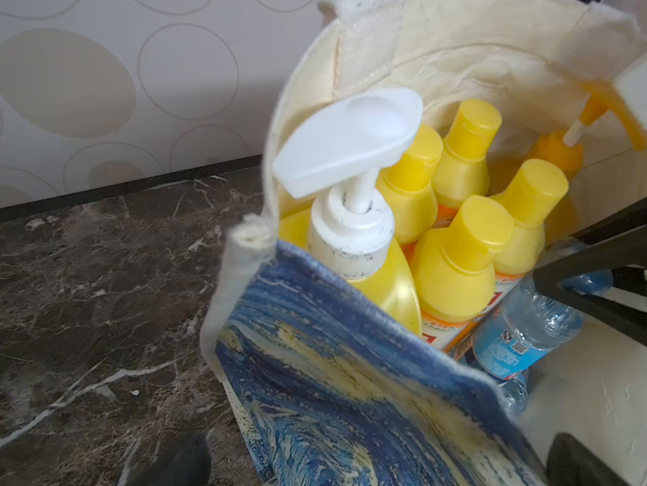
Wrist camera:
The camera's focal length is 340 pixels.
> From where the camera is, is the surface at x=162, y=373 the more distant one compared to the surface at x=444, y=339?
Yep
> Does the gap between the lens and the surface at x=194, y=364 exceed 6.1 in?
Yep
> From the camera, how far is the surface at x=159, y=22 (inches)? Round it.
~15 in
> Distance between the surface at x=72, y=210 and the surface at x=241, y=124 please
Answer in inches. Round it.
~8 in
> Let me know the depth of the surface at x=470, y=317. Answer in inches. Round it.
~7 in
> Which is the more distant of the surface at x=72, y=210 and the surface at x=241, y=124?
The surface at x=241, y=124
